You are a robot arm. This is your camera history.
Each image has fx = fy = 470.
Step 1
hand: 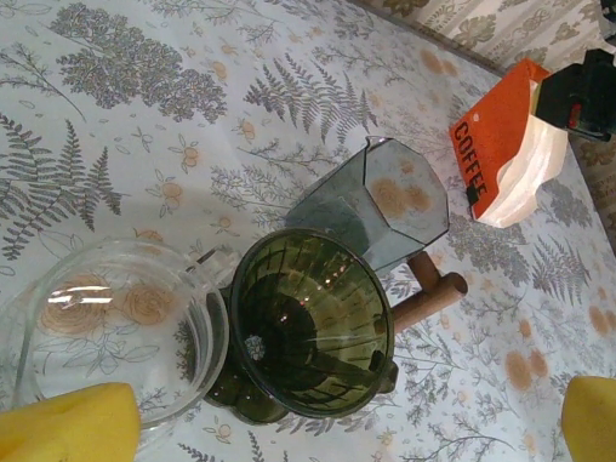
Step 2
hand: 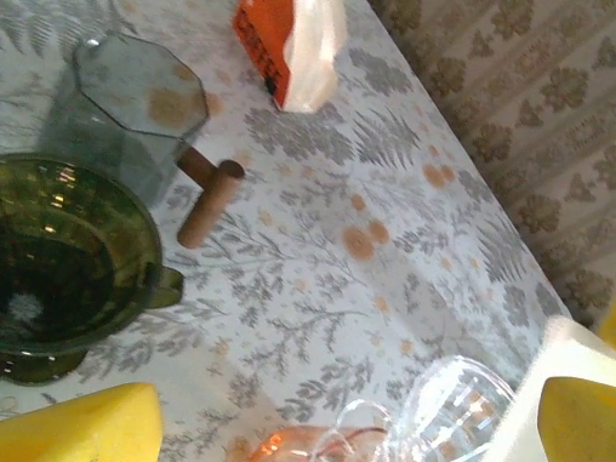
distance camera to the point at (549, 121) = 27.6 inches
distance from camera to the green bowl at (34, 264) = 11.1 inches
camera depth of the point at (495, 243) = 25.7 inches
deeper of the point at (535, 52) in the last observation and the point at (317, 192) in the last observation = the point at (535, 52) in the last observation
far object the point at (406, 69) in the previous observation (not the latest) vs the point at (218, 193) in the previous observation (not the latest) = the point at (406, 69) in the previous observation (not the latest)
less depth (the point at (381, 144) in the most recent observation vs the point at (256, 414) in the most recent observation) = the point at (256, 414) in the most recent observation
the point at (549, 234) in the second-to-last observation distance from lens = 24.3 inches
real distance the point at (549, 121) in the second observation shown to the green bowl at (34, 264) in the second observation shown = 27.6 inches
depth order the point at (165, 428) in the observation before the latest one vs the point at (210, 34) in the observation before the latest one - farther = the point at (210, 34) in the observation before the latest one
